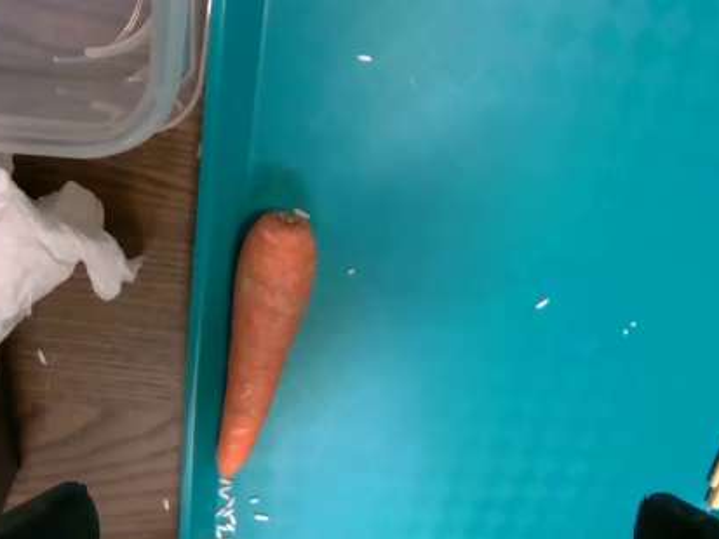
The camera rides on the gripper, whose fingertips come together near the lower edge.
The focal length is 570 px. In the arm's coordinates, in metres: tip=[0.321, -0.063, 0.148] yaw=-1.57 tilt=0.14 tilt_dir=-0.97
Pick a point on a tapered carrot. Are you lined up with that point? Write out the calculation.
Tapered carrot: pixel (279, 261)
Going straight down, the gripper lands at: (322, 260)
Error right in the image ≈ -0.017 m
Error up in the image ≈ 0.008 m
Image right, in the arm's axes = (cos(yaw), sin(yaw)) = (cos(-1.57), sin(-1.57)) = (0.001, -1.000)
Image up, in the arm's axes = (-sin(yaw), cos(yaw)) = (1.000, 0.001)
Move = error right × image right + error up × image up = -0.017 × (0.001, -1.000) + 0.008 × (1.000, 0.001) = (0.008, 0.017) m
New position = tip + move = (0.321, -0.063) + (0.008, 0.017) = (0.329, -0.046) m
Length of the move = √(0.008² + 0.017²) = 0.019 m
Lined up (within 0.02 m)? 0.019 < 0.02, so yes
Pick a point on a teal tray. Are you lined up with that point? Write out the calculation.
Teal tray: pixel (564, 164)
Going straight down, the gripper lands at: (322, 260)
Error right in the image ≈ 0.099 m
Error up in the image ≈ 0.040 m
Image right, in the arm's axes = (cos(yaw), sin(yaw)) = (cos(-1.57), sin(-1.57)) = (0.001, -1.000)
Image up, in the arm's axes = (-sin(yaw), cos(yaw)) = (1.000, 0.001)
Move = error right × image right + error up × image up = 0.099 × (0.001, -1.000) + 0.040 × (1.000, 0.001) = (0.040, -0.099) m
New position = tip + move = (0.321, -0.063) + (0.040, -0.099) = (0.361, -0.162) m
Length of the move = √(0.040² + (-0.099)²) = 0.107 m
Lined up (within 0.02 m)? 0.107 ≥ 0.02, so no
